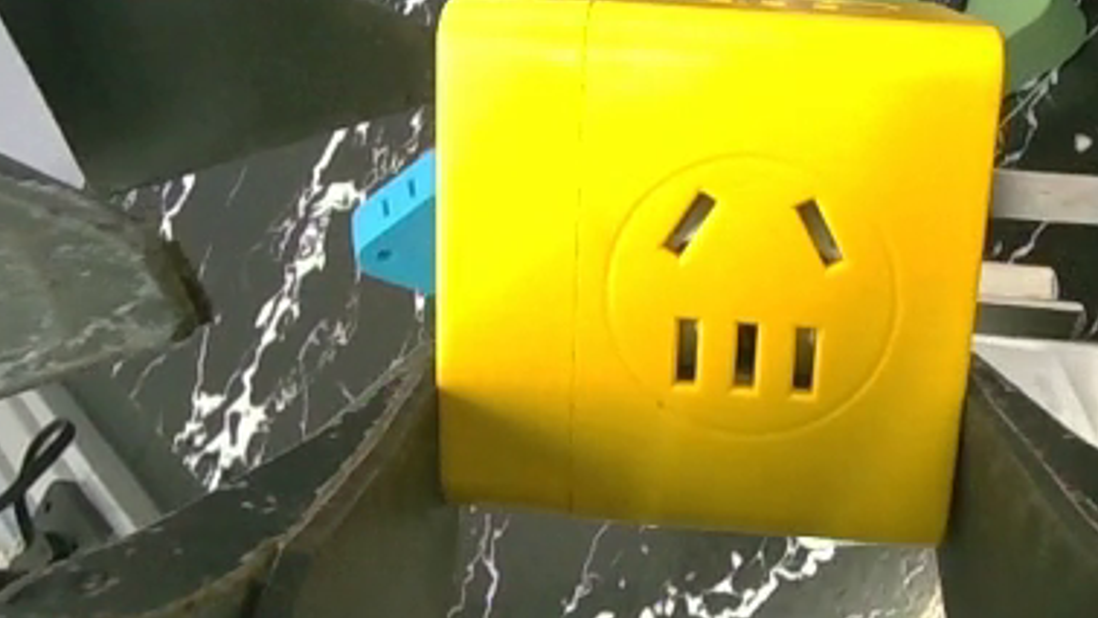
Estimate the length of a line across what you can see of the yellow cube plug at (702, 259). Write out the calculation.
Real size ≈ 5.6 cm
Opposite edges: (441, 242), (977, 277)
Size in the image = √((977 - 441)² + (277 - 242)²) = 537 px
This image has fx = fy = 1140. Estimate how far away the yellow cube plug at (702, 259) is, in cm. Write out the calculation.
Depth = focal length · real size / size in the image = 1140 · 5.6 / 537 = 11.9 cm
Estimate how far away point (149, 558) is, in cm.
8.0
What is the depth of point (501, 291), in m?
0.120
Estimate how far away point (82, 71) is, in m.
0.207
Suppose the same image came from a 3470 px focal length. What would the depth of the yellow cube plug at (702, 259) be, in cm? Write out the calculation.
Depth = focal length · real size / size in the image = 3470 · 5.6 / 537 = 36.2 cm
